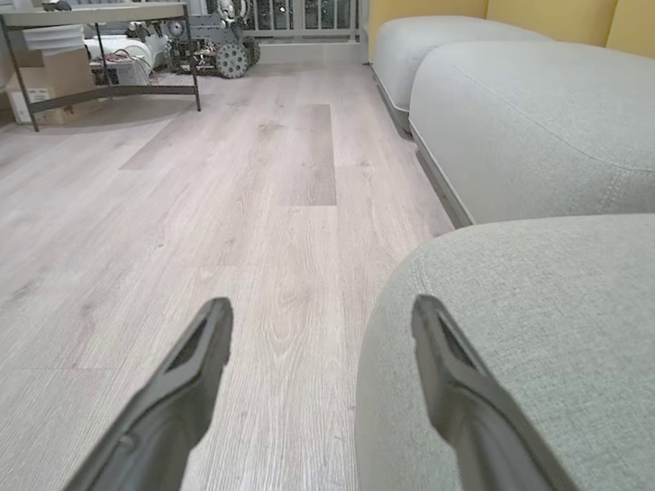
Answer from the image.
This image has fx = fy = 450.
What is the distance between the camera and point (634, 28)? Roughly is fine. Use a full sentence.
The z-distance from the camera to point (634, 28) is 134 centimetres.
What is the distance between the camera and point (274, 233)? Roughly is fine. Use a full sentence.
The z-distance from the camera to point (274, 233) is 112 centimetres.
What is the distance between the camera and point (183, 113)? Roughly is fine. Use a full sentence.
The z-distance from the camera to point (183, 113) is 219 centimetres.
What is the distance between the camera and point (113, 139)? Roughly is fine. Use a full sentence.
The z-distance from the camera to point (113, 139) is 185 centimetres.
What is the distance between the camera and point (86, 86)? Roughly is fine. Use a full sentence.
The z-distance from the camera to point (86, 86) is 216 centimetres.
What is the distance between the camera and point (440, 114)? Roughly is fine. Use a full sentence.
The z-distance from the camera to point (440, 114) is 119 centimetres.
